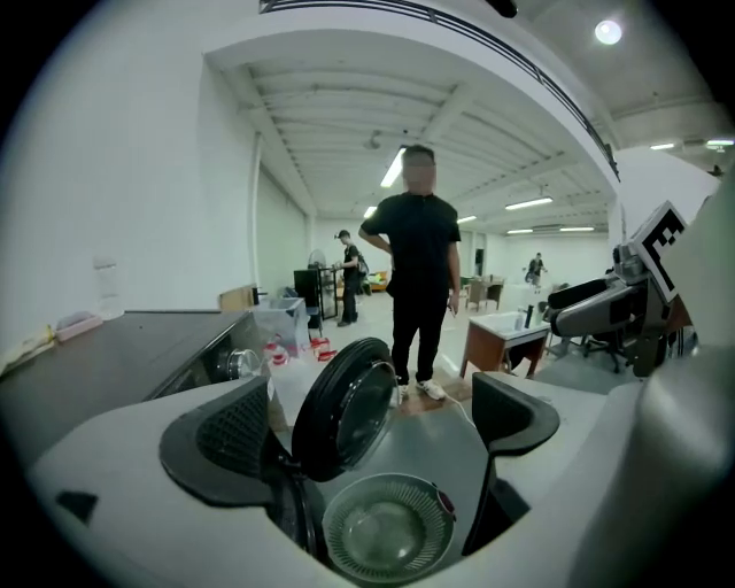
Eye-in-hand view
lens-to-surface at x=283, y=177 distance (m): 2.5
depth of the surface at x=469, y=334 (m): 1.3
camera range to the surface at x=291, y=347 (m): 1.4
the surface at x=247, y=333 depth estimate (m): 0.2
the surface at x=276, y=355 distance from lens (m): 0.9
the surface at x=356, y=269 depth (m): 2.9
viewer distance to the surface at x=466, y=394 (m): 1.2
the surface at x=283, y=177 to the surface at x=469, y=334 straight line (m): 3.5
